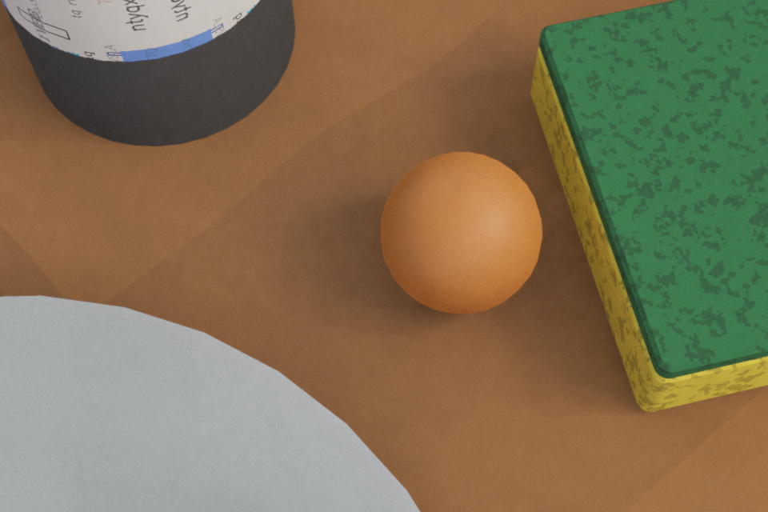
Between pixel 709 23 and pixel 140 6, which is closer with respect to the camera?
pixel 140 6

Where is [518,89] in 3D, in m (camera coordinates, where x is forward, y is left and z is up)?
(0.348, -0.038, 0.047)

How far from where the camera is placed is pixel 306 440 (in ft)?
0.943

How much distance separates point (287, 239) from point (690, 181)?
0.343 feet

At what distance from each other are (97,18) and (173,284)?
72 millimetres

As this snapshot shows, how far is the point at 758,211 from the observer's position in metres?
0.296

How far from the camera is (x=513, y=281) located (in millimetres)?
294

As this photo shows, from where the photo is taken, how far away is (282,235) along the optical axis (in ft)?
1.076

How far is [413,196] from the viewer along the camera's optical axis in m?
0.292

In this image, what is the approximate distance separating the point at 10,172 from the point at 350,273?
98 millimetres

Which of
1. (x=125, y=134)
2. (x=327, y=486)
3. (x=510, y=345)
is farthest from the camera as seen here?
(x=125, y=134)

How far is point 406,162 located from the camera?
13.29 inches

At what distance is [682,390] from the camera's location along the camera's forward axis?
0.293 metres

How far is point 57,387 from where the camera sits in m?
0.296

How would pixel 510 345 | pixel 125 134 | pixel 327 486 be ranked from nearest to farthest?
pixel 327 486, pixel 510 345, pixel 125 134

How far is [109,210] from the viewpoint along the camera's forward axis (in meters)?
0.332

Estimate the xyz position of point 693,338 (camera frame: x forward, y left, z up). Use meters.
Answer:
(0.281, -0.070, -0.019)

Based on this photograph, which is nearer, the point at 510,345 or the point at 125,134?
the point at 510,345

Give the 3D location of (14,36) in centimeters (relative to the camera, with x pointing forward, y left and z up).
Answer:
(35.8, 10.7, 6.4)

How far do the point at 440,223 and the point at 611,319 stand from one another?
56 mm

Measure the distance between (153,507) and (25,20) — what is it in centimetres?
12.3

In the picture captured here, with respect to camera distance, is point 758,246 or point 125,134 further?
point 125,134

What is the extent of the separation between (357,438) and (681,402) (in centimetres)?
8.0
